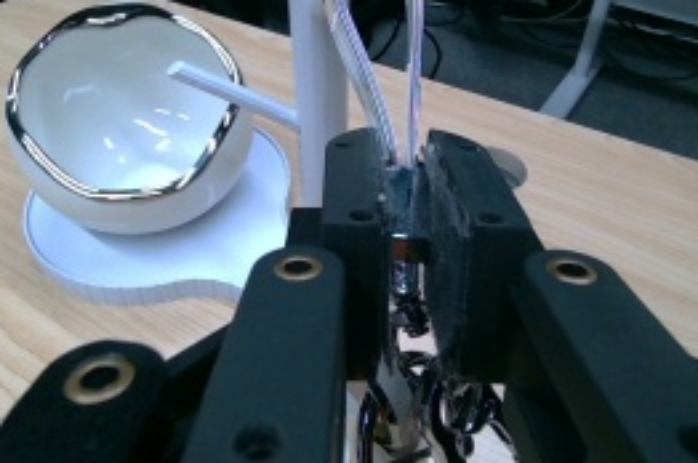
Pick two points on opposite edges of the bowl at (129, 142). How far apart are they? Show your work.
Real size ≈ 12.7 cm
Edges: (102, 5), (153, 231)
Size in the image = √((153 − 102)² + (231 − 5)²) = 232 px
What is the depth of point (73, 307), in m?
0.322
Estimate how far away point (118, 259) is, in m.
0.332
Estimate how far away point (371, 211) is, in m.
0.083
